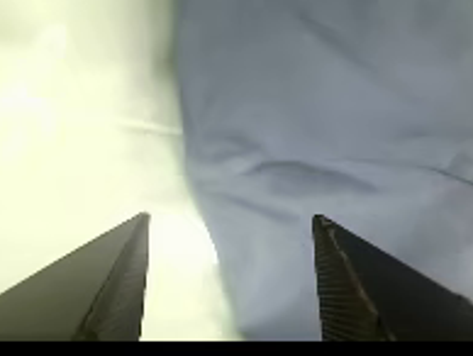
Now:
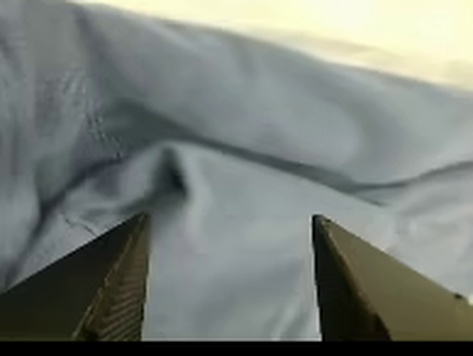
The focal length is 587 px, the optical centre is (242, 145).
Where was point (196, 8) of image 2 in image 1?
out of view
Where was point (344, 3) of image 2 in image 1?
out of view
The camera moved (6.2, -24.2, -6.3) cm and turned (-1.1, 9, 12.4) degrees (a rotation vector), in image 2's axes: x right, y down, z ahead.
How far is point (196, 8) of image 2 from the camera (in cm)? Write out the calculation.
Same point in image 1: out of view, so can't triangulate
Estimated depth ≈ 21.6 cm
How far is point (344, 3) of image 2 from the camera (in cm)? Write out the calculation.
Same point in image 1: out of view, so can't triangulate
Estimated depth ≈ 26.6 cm
